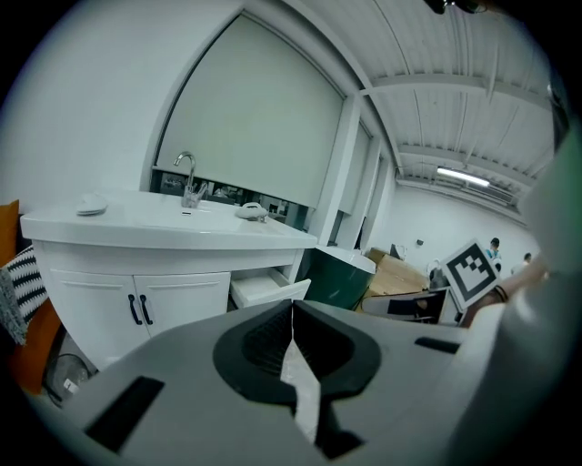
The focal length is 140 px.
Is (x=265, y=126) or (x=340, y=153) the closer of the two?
(x=265, y=126)

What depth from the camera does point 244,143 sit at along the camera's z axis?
36.45 inches

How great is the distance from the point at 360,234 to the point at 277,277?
2689 mm

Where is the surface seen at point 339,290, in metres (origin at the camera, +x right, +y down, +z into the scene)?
(0.401, 0.475, 1.050)

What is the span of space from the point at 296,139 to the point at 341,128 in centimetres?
81.4

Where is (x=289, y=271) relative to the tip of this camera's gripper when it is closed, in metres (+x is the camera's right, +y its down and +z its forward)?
(-0.015, 0.135, 0.548)

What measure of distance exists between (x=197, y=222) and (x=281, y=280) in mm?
460

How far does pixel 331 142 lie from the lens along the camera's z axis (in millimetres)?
1525

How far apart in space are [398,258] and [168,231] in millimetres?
2181

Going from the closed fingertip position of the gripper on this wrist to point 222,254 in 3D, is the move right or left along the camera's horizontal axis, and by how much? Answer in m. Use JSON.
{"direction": "left", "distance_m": 0.225}

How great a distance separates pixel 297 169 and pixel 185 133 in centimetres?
102.5

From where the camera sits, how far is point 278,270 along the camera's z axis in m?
0.71

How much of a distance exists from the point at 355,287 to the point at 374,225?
2.37 m

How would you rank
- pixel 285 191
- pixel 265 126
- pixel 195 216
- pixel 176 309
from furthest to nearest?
1. pixel 285 191
2. pixel 265 126
3. pixel 195 216
4. pixel 176 309

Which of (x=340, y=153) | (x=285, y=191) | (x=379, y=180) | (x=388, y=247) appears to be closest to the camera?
(x=285, y=191)

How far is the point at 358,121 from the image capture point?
5.377 ft

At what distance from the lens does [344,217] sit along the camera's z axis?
2481 mm

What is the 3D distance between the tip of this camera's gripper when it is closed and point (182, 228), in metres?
0.33

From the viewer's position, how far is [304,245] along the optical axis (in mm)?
594

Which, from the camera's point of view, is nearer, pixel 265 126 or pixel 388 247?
pixel 265 126

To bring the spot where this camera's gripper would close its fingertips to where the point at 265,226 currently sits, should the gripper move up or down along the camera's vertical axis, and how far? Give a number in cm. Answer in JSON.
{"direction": "up", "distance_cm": 9.2}

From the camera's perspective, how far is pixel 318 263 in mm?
1075

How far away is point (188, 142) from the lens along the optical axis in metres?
0.69

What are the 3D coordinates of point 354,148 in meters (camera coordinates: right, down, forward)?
(1.021, -1.367, 1.904)

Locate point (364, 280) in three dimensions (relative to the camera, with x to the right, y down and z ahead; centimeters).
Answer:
(57.9, 37.7, 98.2)

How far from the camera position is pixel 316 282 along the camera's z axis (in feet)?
3.75

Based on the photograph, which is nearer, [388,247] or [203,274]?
[203,274]
